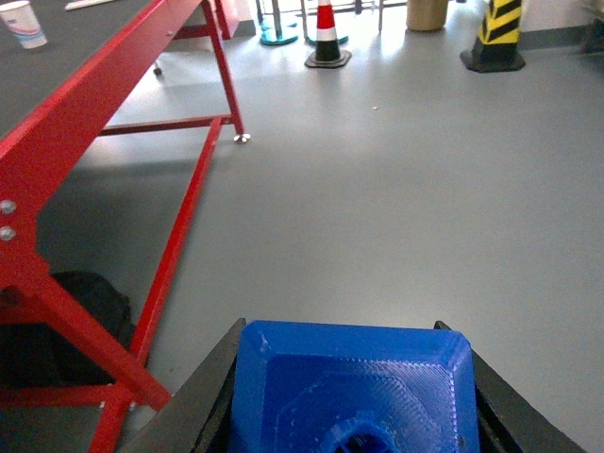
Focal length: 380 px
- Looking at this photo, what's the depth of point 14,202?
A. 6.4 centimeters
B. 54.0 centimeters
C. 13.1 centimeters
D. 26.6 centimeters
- B
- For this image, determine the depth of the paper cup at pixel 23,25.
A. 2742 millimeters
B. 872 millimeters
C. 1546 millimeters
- B
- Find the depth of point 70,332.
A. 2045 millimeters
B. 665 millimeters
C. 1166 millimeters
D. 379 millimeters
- B
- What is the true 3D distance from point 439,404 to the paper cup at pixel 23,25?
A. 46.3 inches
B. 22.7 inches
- A
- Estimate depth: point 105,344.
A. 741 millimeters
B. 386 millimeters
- A
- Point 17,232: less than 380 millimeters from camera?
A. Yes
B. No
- B
